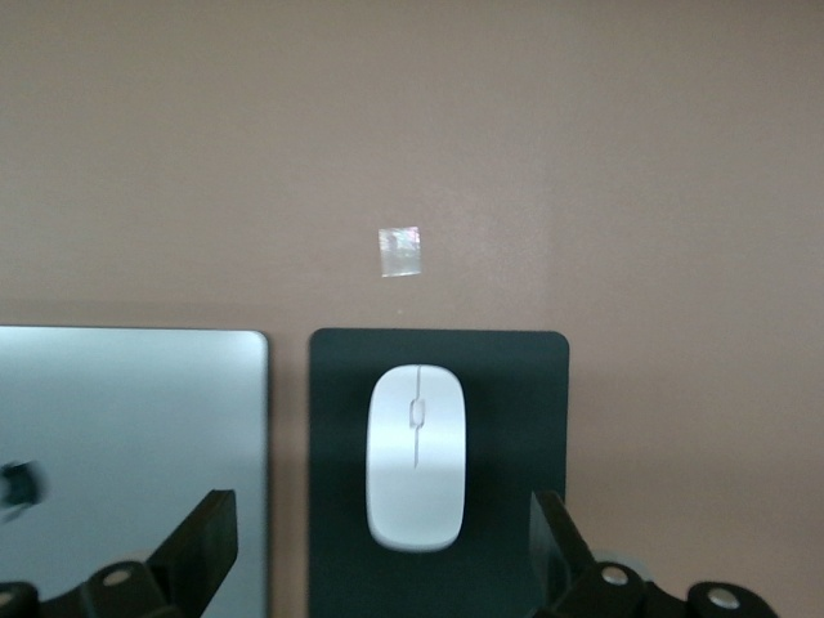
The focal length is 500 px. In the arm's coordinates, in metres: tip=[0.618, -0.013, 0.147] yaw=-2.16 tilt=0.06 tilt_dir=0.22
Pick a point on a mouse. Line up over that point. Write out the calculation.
Mouse: pixel (416, 428)
Going straight down, the gripper lands at: (409, 407)
Error right in the picture ≈ 0.005 m
Error up in the picture ≈ -0.012 m
Picture right, in the arm's axes = (cos(yaw), sin(yaw)) = (cos(-2.16), sin(-2.16)) = (-0.556, -0.831)
Picture up, in the arm's axes = (-sin(yaw), cos(yaw)) = (0.831, -0.556)
Move = error right × picture right + error up × picture up = 0.005 × (-0.556, -0.831) + (-0.012) × (0.831, -0.556) = (-0.013, 0.003) m
Target = tip + move = (0.618, -0.013) + (-0.013, 0.003) = (0.605, -0.010) m
Distance to move = √((-0.013)² + 0.003²) = 0.013 m
Lined up to begin with (within 0.02 m)? 0.013 < 0.02, so yes
